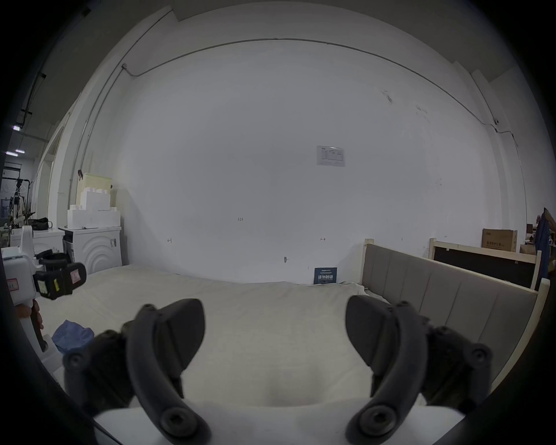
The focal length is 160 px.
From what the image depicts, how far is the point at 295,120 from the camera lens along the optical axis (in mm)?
1171

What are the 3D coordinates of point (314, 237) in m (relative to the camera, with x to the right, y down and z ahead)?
(0.269, 0.110, 1.188)

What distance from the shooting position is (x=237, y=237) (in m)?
1.198

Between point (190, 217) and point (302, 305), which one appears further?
point (190, 217)

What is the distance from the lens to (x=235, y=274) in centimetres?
119.9

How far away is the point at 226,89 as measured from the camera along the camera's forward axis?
1.171 m

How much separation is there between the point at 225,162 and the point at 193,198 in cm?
38.9

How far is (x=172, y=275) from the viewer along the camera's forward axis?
3.521 feet

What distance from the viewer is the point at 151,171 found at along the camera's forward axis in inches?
47.43

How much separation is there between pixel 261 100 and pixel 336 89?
72.5cm

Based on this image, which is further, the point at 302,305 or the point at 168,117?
the point at 168,117

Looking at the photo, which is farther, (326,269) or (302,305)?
(326,269)

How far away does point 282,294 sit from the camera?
96.2 centimetres

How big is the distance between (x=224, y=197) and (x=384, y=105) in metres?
1.773

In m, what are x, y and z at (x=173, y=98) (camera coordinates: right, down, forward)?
(-1.116, -1.325, 1.181)

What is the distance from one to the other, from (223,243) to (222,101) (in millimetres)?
1269

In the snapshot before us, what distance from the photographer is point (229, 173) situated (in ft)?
3.908

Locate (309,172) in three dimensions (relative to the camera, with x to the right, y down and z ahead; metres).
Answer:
(0.230, -0.377, 1.181)

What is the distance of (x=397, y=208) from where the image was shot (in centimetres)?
117.1

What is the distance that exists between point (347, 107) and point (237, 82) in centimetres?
105.9

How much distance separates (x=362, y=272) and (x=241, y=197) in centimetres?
106.6
